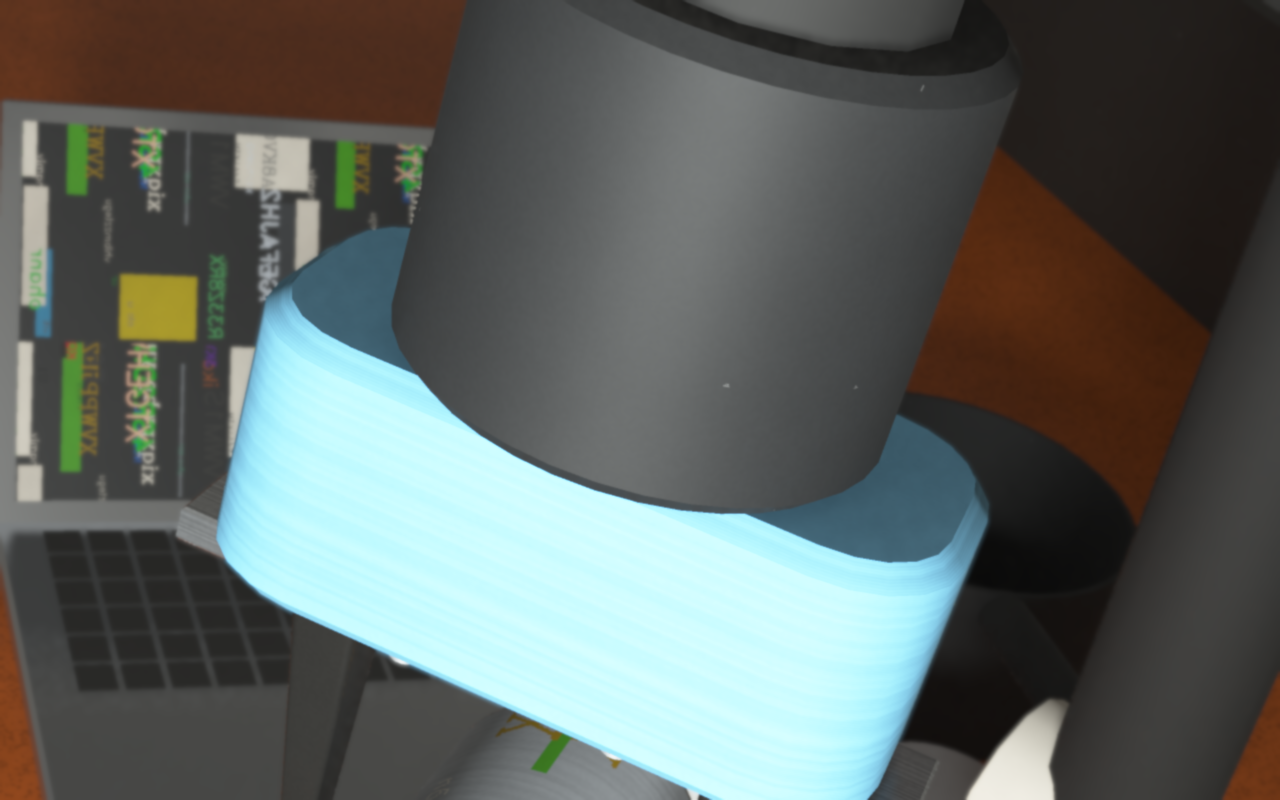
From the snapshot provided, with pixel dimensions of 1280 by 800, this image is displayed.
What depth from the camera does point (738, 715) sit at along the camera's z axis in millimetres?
312

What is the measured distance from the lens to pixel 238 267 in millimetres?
1049

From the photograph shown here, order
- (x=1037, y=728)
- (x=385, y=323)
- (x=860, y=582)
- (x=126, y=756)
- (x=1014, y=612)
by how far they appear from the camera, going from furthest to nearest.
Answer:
(x=1014, y=612) > (x=126, y=756) > (x=1037, y=728) > (x=385, y=323) > (x=860, y=582)

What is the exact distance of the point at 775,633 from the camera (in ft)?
1.00

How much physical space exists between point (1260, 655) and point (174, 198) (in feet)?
1.88

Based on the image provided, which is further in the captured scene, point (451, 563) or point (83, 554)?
point (83, 554)

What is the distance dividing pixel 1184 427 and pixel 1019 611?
1.179 feet

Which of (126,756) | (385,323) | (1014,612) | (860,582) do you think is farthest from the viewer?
(1014,612)

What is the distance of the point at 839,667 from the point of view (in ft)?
1.00

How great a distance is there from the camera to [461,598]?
31.9cm

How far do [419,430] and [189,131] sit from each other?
2.486 feet

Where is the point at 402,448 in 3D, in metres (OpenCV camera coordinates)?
(-0.032, 0.007, 0.313)

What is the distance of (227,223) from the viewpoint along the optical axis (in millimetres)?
1047

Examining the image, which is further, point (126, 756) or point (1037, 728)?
point (126, 756)

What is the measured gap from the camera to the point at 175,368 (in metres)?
1.04

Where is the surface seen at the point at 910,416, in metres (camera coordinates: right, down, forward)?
(0.134, 0.008, 1.140)

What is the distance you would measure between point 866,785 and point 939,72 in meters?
0.10

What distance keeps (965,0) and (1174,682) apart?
1.252 feet

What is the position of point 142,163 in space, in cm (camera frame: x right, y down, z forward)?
(-22.3, -10.6, 103.0)

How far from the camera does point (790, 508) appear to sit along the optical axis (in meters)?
0.31

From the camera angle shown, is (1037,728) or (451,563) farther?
(1037,728)

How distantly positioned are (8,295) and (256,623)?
0.598 feet

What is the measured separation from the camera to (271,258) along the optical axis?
3.462 ft
